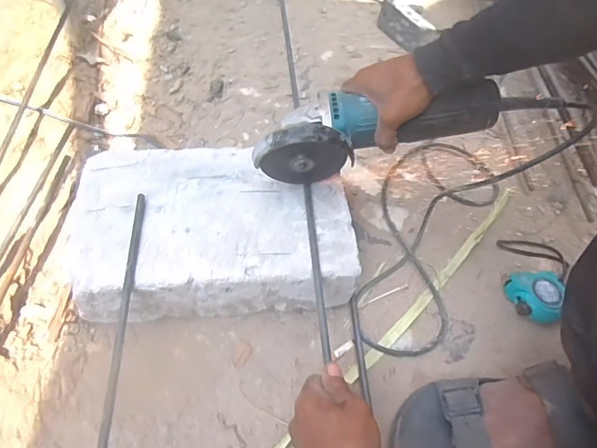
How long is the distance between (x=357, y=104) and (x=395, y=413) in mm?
348

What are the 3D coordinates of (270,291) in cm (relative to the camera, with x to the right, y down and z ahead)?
(-3.2, 7.7, 50.5)

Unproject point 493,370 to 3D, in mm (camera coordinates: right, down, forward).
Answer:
(236, 178, 535)

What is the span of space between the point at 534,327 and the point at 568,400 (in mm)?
154

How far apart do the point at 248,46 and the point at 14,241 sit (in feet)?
1.89

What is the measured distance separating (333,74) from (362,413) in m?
0.66

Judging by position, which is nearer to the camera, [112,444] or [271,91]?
[112,444]

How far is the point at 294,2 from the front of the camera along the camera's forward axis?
1.00 metres

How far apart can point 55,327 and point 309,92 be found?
56.6 cm

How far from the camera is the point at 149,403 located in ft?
1.63

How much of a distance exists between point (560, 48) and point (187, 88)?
0.61m

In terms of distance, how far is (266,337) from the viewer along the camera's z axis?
0.55 m

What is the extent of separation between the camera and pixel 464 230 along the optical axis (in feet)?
2.16

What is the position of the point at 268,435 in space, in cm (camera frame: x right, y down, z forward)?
(-3.2, 22.9, 47.8)

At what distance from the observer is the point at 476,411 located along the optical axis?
457 millimetres

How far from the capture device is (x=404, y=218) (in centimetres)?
66.6

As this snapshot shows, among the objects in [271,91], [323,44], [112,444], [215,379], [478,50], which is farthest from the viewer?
[323,44]

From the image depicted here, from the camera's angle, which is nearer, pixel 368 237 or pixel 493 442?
pixel 493 442

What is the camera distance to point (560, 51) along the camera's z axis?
1.342ft

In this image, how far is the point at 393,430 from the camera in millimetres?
473

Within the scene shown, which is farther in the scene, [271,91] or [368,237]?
[271,91]

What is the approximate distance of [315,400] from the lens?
37.4 centimetres

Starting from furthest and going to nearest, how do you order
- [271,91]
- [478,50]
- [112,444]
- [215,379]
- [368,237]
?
[271,91], [368,237], [215,379], [112,444], [478,50]
